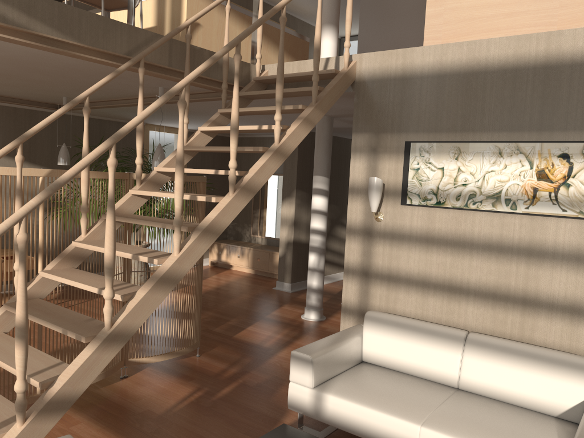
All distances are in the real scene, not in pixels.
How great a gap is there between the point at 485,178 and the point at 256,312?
3524mm

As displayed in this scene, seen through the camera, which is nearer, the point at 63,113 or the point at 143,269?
the point at 63,113

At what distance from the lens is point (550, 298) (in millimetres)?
3319

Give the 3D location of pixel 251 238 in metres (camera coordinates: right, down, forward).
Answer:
(-0.74, 0.35, 9.28)

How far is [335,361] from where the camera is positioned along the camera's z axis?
3.32 meters

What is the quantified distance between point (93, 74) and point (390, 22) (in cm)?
504

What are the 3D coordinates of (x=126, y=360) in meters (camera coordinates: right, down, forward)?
(-1.32, 1.13, 4.06)

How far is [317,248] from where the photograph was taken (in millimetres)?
5951

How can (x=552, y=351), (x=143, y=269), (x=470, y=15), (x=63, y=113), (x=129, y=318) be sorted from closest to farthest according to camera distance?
(x=129, y=318) < (x=552, y=351) < (x=63, y=113) < (x=470, y=15) < (x=143, y=269)

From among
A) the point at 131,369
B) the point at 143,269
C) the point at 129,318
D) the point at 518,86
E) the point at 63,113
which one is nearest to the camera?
the point at 129,318

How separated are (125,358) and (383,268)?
219cm

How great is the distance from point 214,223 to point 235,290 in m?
4.52

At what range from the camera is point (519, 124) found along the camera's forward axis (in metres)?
3.40

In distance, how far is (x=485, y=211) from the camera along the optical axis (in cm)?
353

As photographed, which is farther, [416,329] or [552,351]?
[416,329]

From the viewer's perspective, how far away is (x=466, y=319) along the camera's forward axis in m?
3.65

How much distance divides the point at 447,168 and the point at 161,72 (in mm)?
2304

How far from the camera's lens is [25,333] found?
2.15 metres

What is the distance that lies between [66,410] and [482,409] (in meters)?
2.22

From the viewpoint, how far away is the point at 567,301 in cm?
326

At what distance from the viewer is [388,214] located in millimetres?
3990

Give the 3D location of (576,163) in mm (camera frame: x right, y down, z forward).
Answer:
(1795, -348, 3194)

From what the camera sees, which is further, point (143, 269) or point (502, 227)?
point (143, 269)
